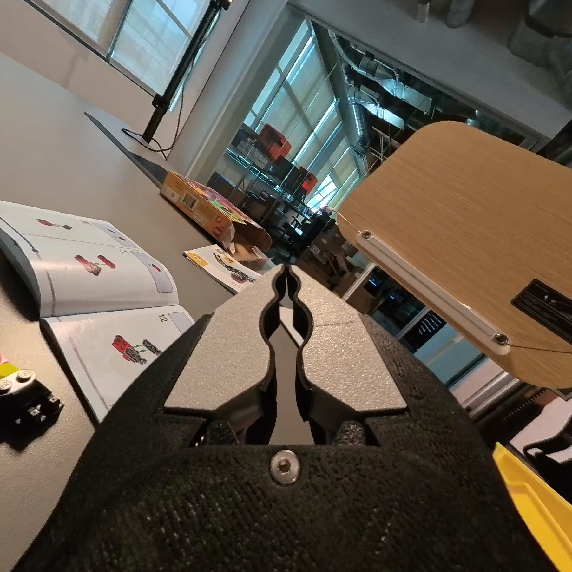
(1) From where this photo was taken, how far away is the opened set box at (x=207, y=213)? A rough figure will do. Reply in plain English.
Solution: Measured from the camera, the opened set box at (x=207, y=213) is 17 inches away.
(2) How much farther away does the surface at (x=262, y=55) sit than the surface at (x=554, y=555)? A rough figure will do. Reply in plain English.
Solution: The surface at (x=262, y=55) is farther from the camera than the surface at (x=554, y=555) by 112 inches.
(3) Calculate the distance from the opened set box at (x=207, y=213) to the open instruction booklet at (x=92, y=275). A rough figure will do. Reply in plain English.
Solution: A straight line from the opened set box at (x=207, y=213) to the open instruction booklet at (x=92, y=275) would be 11 inches long.
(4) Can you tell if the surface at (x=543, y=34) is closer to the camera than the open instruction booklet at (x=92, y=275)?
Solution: No
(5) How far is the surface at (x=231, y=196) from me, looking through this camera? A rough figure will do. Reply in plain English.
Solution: Looking through the camera, the surface at (x=231, y=196) is about 148 inches away.
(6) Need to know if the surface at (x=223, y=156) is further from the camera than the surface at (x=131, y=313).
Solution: Yes
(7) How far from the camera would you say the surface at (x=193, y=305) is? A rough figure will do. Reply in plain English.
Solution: Relative to the camera, the surface at (x=193, y=305) sits at a depth of 10 inches.
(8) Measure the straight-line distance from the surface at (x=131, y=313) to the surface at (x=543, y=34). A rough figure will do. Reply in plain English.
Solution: The actual distance between the surface at (x=131, y=313) and the surface at (x=543, y=34) is close to 123 inches.
